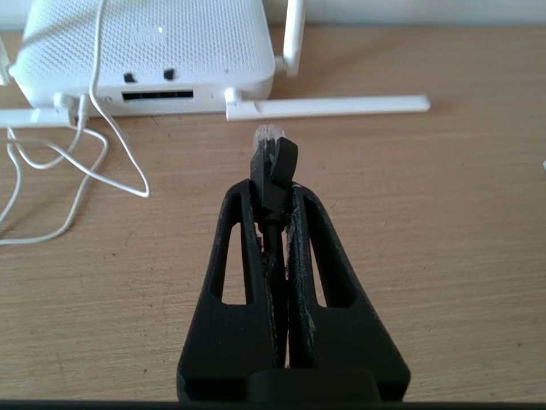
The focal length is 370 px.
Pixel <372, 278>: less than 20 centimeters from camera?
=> nope
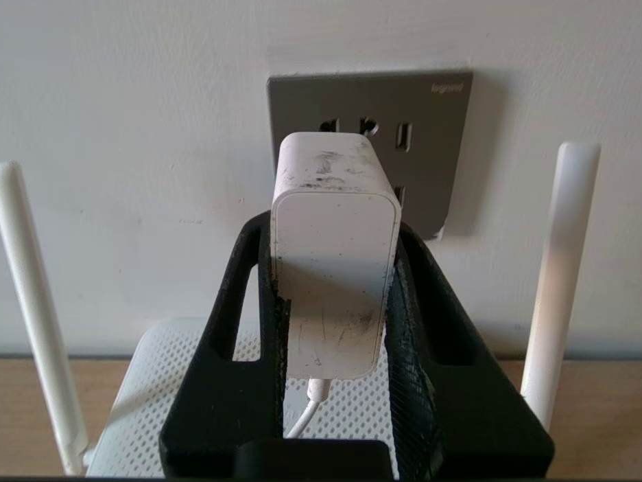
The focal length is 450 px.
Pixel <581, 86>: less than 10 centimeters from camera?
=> nope
